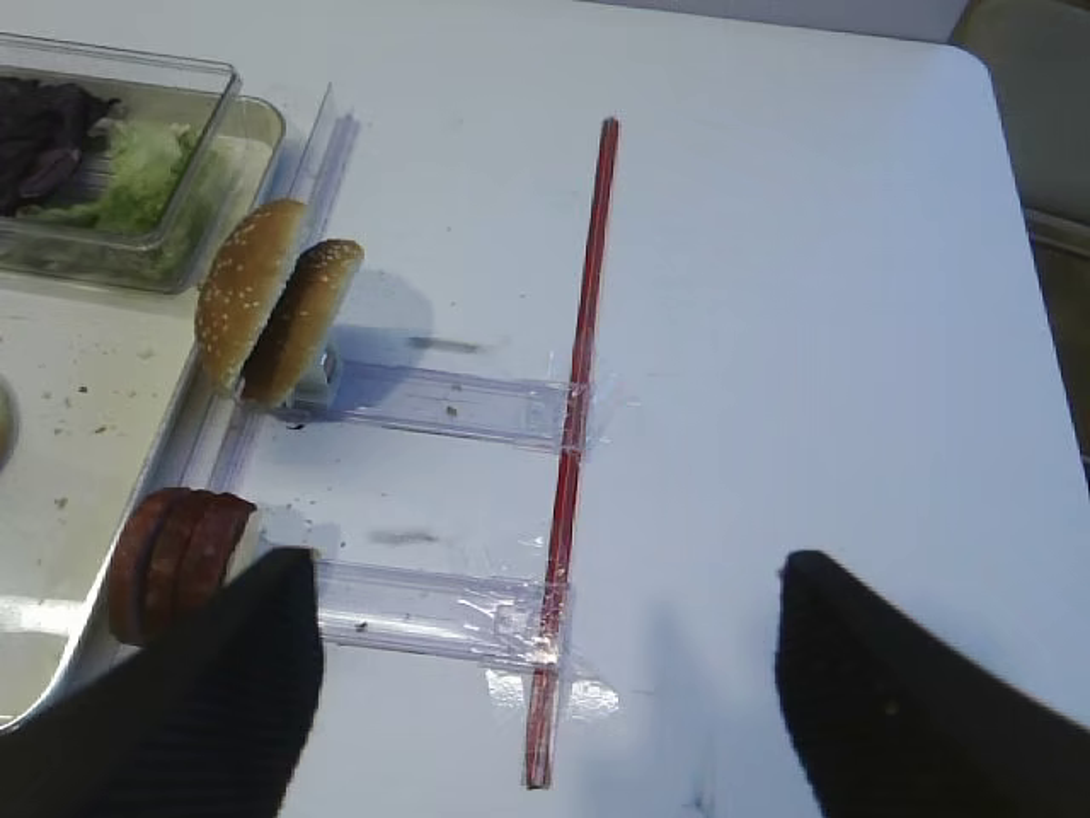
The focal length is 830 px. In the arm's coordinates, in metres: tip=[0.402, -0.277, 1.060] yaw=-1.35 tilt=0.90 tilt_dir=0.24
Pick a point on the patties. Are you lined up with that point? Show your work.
Patties: at (171, 561)
Going straight down, the gripper lands at: (560, 777)
Offset right in the picture ≈ -0.150 m
Offset up in the picture ≈ 0.071 m
Picture right, in the arm's axes = (cos(yaw), sin(yaw)) = (cos(-1.35), sin(-1.35)) = (0.219, -0.976)
Picture up, in the arm's axes = (-sin(yaw), cos(yaw)) = (0.976, 0.219)
Move = offset right × picture right + offset up × picture up = -0.150 × (0.219, -0.976) + 0.071 × (0.976, 0.219) = (0.036, 0.162) m
Goal = tip + move = (0.402, -0.277) + (0.036, 0.162) = (0.438, -0.115) m
Length of the move = √(0.036² + 0.162²) = 0.166 m
Lined up (within 0.02 m)? 0.166 ≥ 0.02, so no
